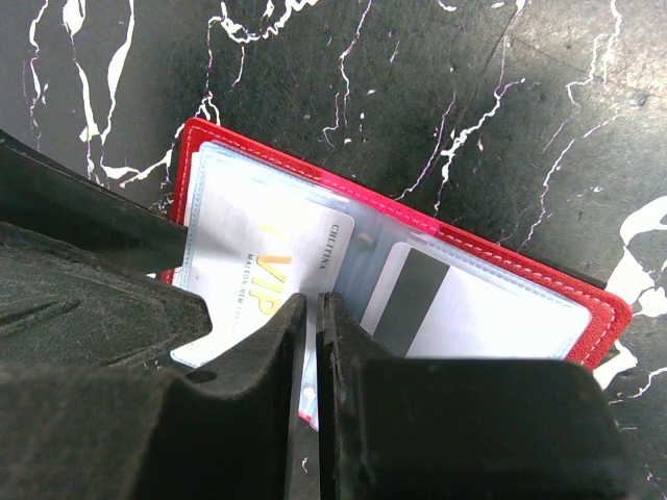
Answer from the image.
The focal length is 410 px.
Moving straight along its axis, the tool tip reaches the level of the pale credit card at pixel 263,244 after 1.7 cm.
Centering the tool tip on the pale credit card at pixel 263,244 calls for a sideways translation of 1.8 cm to the left.
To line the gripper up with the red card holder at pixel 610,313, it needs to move 8.8 cm to the right.
